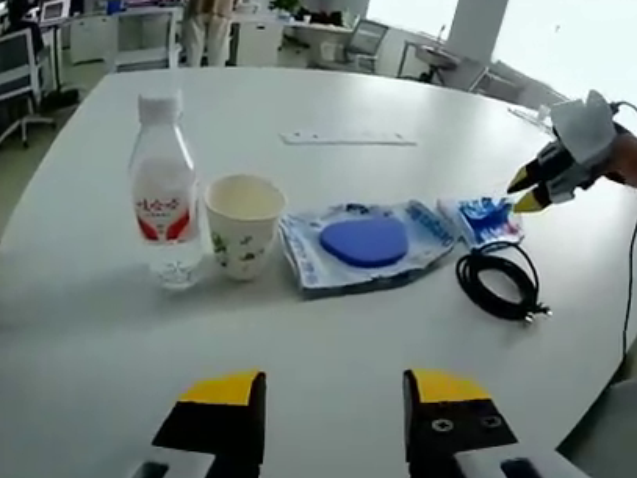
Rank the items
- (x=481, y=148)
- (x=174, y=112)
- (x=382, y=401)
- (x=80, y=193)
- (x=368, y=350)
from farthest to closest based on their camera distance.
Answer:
(x=481, y=148), (x=80, y=193), (x=368, y=350), (x=382, y=401), (x=174, y=112)

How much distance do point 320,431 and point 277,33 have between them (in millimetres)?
3320

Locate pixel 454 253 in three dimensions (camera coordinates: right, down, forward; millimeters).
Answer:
(173, 19, 398)

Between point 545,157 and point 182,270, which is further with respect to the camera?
point 545,157

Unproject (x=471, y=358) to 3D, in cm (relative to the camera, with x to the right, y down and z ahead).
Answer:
(14.5, 11.5, 27.8)

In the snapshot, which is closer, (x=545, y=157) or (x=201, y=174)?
(x=545, y=157)

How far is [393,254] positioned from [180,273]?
0.730 feet

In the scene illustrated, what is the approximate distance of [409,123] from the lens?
0.765 metres

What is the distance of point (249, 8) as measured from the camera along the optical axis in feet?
11.716

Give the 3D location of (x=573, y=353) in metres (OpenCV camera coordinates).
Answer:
(0.298, 0.139, 0.288)

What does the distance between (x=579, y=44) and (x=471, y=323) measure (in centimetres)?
274.5

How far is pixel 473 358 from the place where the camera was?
0.915 ft

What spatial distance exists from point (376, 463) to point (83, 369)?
0.240m

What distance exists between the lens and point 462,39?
256.6cm

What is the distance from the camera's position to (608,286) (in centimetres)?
39.5

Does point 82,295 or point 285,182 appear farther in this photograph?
point 285,182

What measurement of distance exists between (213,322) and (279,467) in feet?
0.443

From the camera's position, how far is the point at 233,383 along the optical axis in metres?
0.098

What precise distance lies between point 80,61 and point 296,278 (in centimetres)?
572.5

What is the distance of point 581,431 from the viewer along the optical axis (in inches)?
8.83

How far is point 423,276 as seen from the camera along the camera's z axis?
35.6cm

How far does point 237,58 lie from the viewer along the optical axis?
9.030 feet

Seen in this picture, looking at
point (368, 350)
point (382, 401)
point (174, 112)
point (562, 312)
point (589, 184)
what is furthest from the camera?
point (562, 312)
